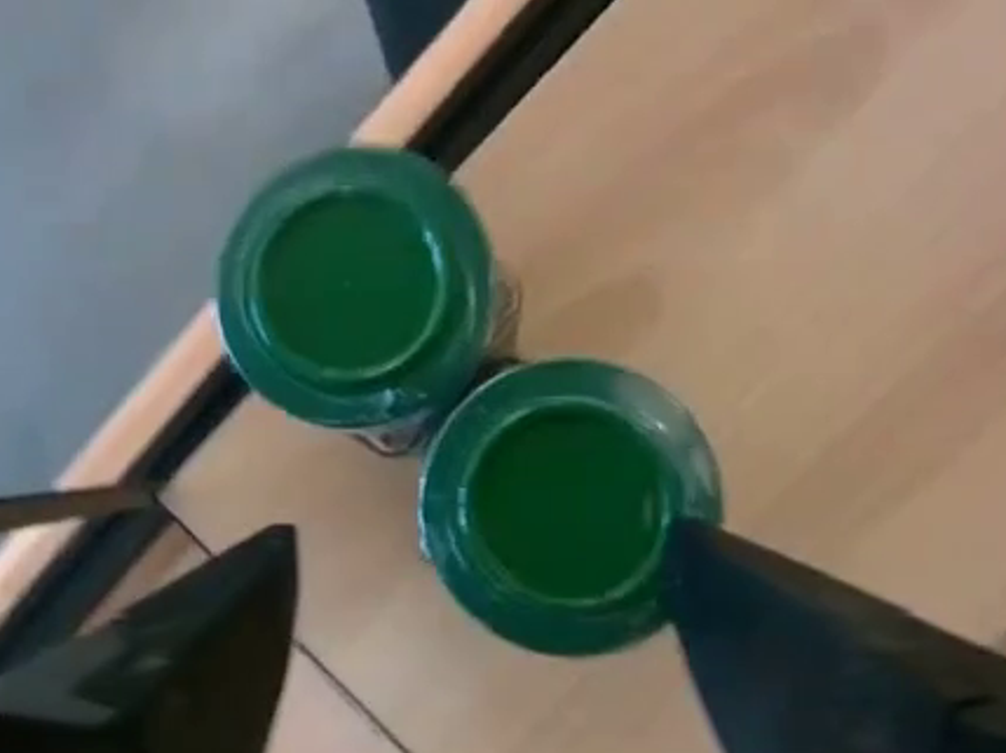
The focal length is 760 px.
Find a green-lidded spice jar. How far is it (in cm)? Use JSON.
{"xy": [364, 299], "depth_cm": 11.2}
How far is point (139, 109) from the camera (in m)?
1.106
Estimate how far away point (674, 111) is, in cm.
21.3
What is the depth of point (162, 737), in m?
0.064
